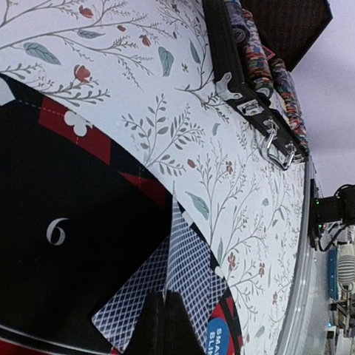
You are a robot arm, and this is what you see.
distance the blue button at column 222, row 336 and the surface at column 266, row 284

0.116 m

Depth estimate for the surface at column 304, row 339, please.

0.383 m

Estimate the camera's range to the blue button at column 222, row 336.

0.168 m

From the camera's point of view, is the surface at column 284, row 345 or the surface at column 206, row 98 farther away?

the surface at column 284, row 345

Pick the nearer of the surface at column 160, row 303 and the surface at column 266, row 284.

the surface at column 160, row 303

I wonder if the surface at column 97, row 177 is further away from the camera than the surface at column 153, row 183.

nope

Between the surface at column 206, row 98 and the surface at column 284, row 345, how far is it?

0.361 m

